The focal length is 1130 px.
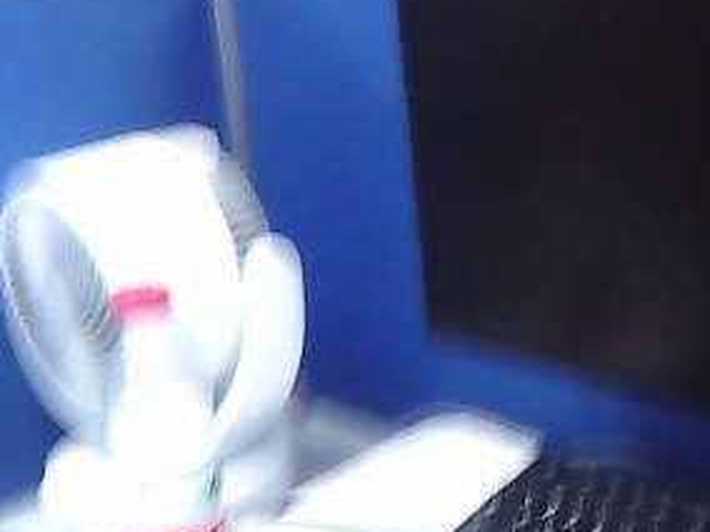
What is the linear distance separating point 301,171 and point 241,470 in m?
0.30

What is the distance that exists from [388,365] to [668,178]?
477 mm

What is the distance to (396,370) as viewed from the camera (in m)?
1.02

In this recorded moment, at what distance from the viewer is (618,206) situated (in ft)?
2.04

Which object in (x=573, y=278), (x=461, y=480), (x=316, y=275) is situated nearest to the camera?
(x=573, y=278)

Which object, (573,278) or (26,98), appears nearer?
(573,278)

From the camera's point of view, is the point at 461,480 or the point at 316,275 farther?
the point at 316,275

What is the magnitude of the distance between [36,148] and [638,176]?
1.737ft

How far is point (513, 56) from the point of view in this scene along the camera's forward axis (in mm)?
641

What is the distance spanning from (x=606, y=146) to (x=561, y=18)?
0.231 feet

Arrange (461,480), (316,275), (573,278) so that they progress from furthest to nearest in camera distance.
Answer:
(316,275), (461,480), (573,278)

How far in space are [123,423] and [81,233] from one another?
8.47 inches

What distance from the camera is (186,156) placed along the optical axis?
889 mm

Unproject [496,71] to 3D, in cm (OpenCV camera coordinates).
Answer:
(8.0, -10.9, 65.3)

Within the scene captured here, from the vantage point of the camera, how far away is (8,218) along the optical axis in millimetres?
880

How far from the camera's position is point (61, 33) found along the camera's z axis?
3.094 ft

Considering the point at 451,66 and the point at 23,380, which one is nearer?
the point at 451,66

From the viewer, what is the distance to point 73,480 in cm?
91.2

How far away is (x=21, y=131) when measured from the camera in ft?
3.04

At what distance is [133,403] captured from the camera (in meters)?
0.63

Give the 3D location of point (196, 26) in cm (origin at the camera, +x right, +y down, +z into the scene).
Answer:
(-14.2, -21.3, 104.8)

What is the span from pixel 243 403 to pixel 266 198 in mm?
304

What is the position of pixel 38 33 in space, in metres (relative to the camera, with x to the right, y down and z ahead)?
(-0.249, -0.182, 0.927)
